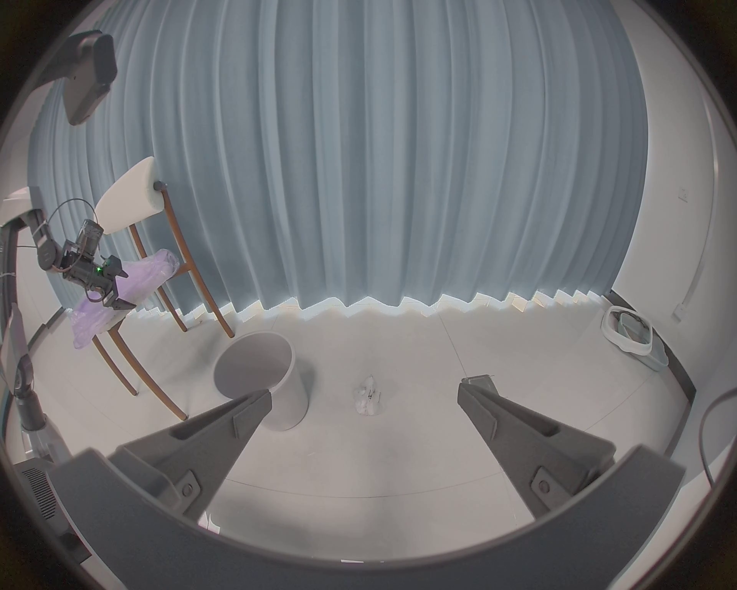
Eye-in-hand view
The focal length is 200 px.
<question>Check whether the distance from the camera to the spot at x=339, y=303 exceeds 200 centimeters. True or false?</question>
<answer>False.</answer>
